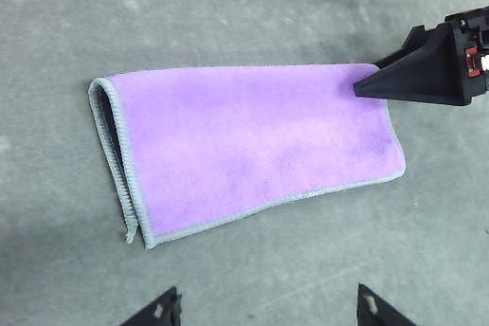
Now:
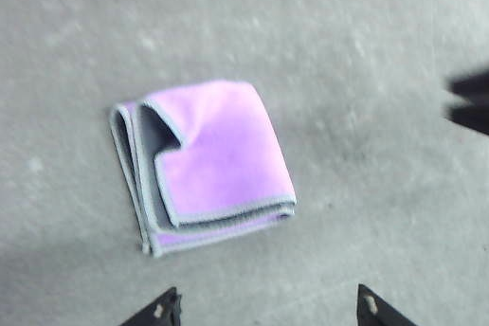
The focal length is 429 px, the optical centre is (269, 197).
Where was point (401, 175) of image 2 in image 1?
[404, 154]
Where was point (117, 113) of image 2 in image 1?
[98, 87]
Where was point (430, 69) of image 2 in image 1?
hidden
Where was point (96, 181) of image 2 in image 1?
[72, 162]
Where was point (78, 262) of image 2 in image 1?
[53, 254]
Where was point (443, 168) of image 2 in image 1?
[447, 146]
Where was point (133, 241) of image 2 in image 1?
[115, 230]
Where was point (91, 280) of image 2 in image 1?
[68, 275]
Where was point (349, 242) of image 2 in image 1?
[348, 227]
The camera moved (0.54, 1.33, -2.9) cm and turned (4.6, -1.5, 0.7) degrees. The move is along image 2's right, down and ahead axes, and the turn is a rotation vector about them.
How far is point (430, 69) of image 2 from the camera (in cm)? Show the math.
Match in image 1: hidden, so can't triangulate
Depth: about 55.6 cm
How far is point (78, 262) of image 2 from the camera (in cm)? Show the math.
Match in image 1: (53, 254)
Lens distortion: small
Corrected for the turn = (53, 254) rotated by (-4.6, 1.5, -0.7) degrees = (65, 291)
Shift in y = 291 - 262 = 29 px
Pixels from centre = 291 - 197 = 94 px
Depth = (focal length * move down - pixels from centre * move ahead) / shift = (429 * 1.33 - 94 * (-2.9)) / 29 = (570.57 - (-272.6)) / 29 = 843.17 / 29 = 29.1 cm
